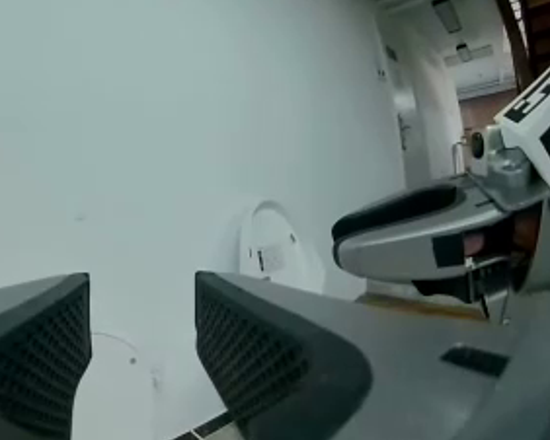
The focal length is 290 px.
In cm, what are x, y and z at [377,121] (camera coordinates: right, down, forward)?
(84.8, -73.0, 241.5)

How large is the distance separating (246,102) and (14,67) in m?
0.943

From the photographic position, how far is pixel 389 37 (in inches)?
115.07

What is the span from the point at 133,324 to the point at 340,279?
130.8 centimetres

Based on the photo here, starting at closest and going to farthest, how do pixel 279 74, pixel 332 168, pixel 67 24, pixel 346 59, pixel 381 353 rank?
pixel 381 353 → pixel 67 24 → pixel 279 74 → pixel 332 168 → pixel 346 59

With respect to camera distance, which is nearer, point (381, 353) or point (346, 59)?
point (381, 353)

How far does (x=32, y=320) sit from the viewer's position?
0.069m

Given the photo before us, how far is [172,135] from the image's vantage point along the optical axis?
955mm

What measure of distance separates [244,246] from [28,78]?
945mm

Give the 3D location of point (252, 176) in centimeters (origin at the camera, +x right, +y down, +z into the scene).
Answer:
(-8.9, -18.3, 128.4)

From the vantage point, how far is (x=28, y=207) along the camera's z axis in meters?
0.610

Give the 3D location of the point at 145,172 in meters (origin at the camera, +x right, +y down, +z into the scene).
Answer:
(-0.407, -0.143, 0.886)

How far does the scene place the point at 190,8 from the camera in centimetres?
97.0

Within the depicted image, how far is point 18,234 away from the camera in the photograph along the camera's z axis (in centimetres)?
59.8

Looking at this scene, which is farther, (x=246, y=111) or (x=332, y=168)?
(x=332, y=168)

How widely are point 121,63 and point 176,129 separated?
1.005 ft

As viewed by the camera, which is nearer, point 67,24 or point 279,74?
point 67,24

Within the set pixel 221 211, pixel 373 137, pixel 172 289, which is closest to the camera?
pixel 172 289

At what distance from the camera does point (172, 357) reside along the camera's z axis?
1.055 m

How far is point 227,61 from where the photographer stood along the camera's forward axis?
1.140 metres

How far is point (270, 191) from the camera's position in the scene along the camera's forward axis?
137.9cm

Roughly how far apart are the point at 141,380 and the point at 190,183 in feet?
2.109

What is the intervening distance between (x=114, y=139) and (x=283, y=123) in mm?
882
